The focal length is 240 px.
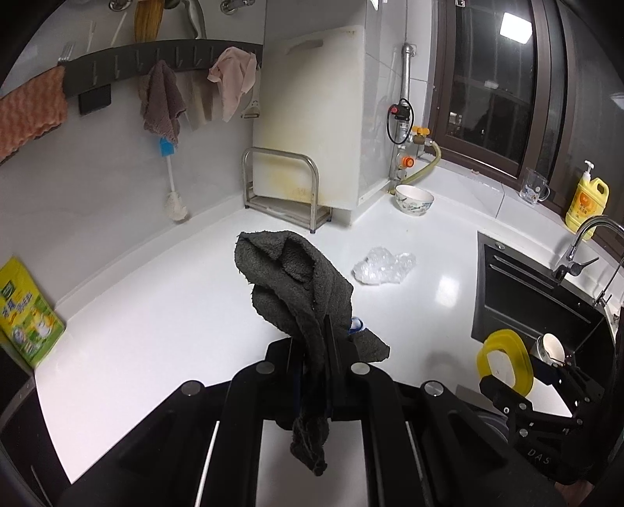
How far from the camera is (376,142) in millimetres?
543

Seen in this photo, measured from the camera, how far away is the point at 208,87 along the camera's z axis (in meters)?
0.349

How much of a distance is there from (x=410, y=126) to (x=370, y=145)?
209mm

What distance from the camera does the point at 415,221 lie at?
609mm

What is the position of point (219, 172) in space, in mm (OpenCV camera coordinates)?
(-216, -208, 500)

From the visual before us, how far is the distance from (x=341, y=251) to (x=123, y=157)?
46.6cm

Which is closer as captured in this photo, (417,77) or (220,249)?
(220,249)

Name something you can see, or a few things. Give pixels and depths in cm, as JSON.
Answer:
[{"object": "bench", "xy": [156, 320], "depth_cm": 31.2}]

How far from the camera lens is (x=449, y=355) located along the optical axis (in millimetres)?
293

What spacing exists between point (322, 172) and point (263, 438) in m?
0.448

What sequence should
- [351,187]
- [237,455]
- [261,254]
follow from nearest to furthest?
[237,455], [261,254], [351,187]

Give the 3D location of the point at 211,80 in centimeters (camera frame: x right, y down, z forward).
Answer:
(-18.4, -32.9, 31.3)

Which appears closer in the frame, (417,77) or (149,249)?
(149,249)

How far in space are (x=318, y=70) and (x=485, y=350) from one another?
1.677 ft

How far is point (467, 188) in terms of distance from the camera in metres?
0.617

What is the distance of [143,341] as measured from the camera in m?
0.278

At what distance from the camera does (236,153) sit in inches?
20.15

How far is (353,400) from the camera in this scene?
0.064 m
